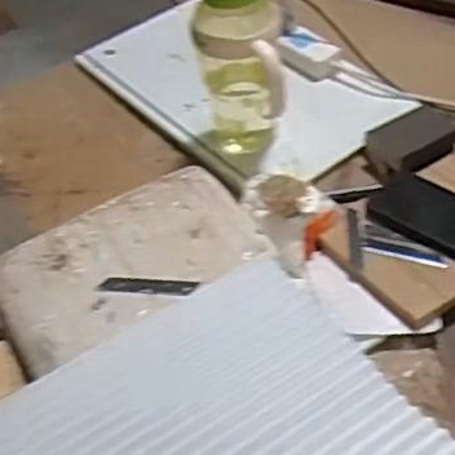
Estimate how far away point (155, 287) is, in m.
0.753
